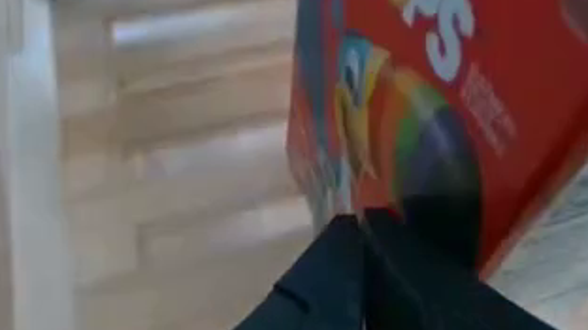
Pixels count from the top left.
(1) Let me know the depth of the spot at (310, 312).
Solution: Roughly 6.7 centimetres.
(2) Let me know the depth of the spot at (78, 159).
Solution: Roughly 17.4 centimetres.
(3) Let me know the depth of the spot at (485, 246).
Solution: Roughly 8.0 centimetres.
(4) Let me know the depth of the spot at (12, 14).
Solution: Roughly 43.5 centimetres.
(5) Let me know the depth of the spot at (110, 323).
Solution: Roughly 14.9 centimetres.
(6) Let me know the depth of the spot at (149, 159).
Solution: Roughly 17.5 centimetres.
